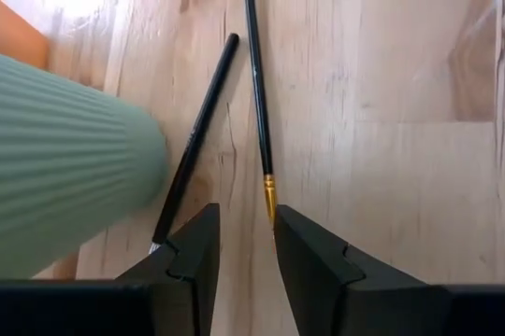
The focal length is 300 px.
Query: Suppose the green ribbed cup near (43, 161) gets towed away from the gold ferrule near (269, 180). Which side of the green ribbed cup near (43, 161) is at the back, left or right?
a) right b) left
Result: a)
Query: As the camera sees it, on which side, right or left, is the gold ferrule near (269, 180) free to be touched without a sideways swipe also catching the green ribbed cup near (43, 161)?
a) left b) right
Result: b)
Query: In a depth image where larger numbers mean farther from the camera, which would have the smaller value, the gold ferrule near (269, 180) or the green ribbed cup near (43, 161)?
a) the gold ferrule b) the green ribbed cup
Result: b)
